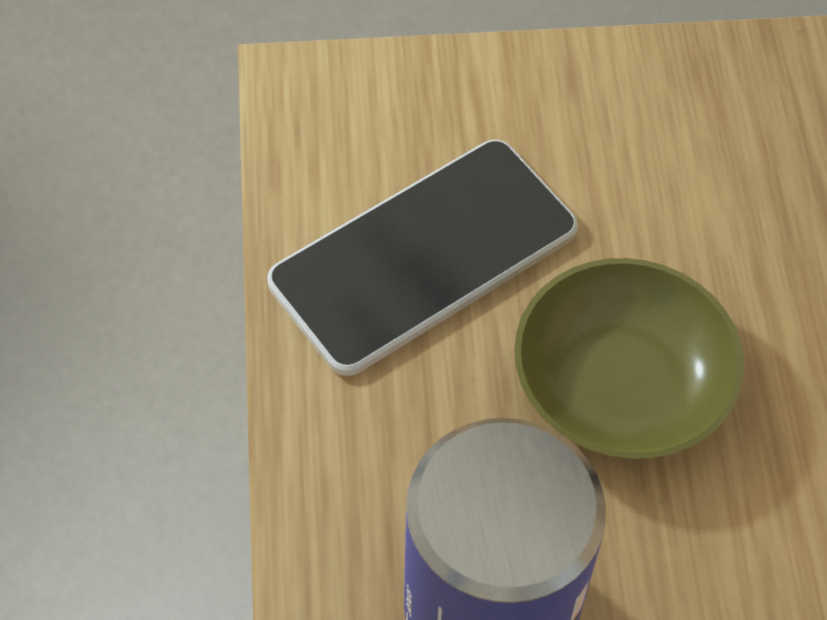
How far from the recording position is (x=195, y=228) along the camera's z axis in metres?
1.835

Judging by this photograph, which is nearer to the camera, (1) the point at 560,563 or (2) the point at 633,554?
(1) the point at 560,563

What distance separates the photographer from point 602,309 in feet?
2.511

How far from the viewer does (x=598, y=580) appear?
0.704m

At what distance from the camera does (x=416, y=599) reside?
63.9 cm

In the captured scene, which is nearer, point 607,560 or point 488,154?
point 607,560

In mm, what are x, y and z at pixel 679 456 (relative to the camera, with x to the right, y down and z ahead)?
(119, 66, 735)

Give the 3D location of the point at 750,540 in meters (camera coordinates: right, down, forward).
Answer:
(0.147, 0.101, 0.715)

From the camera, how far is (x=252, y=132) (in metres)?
0.825

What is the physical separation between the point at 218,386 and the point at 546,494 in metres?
1.157

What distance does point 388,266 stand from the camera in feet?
2.543

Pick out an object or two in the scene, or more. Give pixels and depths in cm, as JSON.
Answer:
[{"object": "phone", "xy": [420, 256], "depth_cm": 77.8}, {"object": "bowl", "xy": [629, 358], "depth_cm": 75.6}]

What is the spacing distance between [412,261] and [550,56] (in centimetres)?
15.1

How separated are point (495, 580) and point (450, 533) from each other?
0.079 ft

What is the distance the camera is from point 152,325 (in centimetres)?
177.0

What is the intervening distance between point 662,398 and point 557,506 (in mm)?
159

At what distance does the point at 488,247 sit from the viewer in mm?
781

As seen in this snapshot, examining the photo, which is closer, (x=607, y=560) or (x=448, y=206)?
(x=607, y=560)
